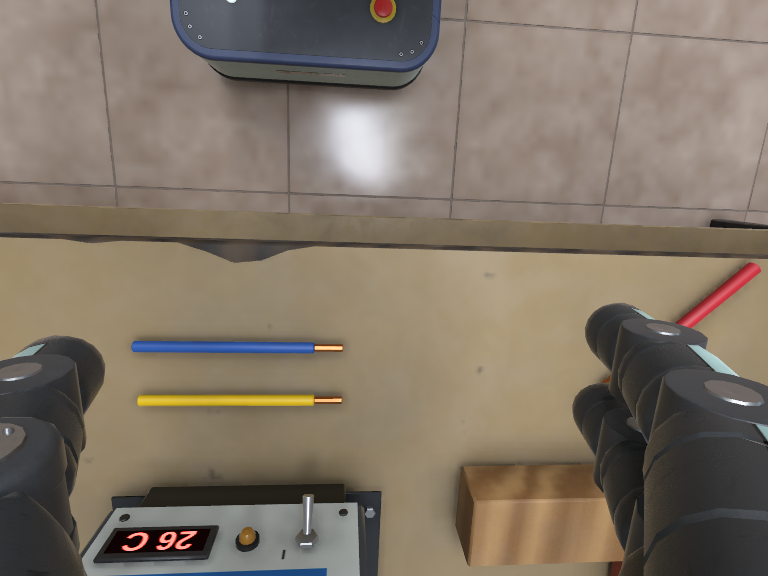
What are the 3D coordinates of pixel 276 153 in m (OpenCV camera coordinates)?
(-0.267, -0.333, 1.102)

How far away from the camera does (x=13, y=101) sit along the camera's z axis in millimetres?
1027

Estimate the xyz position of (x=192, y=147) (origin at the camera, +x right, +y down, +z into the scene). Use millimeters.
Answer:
(-467, -342, 1083)

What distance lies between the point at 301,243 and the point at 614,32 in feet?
3.719

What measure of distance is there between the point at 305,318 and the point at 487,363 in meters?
0.170

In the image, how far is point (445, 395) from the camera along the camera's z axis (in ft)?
1.355

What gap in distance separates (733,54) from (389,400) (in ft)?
4.387

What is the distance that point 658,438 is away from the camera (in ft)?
0.266

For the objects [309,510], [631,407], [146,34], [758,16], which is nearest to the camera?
[631,407]

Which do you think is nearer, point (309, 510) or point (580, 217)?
point (309, 510)

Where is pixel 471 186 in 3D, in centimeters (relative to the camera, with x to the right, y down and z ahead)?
(22.9, -26.5, 116.1)

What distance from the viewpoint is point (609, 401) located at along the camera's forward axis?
0.487ft

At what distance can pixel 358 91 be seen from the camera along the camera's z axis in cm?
108.2

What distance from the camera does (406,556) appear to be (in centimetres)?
45.6

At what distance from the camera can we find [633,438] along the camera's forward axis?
4.96 inches

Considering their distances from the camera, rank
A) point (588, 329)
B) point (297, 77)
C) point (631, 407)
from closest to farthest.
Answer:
point (631, 407) → point (588, 329) → point (297, 77)

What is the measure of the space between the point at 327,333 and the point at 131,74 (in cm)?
99.6

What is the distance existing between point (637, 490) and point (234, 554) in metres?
0.318

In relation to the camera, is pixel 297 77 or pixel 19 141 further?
pixel 19 141

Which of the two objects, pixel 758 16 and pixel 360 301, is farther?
pixel 758 16

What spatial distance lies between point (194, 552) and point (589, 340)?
12.77 inches

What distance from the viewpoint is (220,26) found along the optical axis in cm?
79.6

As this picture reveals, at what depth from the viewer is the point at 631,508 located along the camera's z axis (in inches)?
4.15
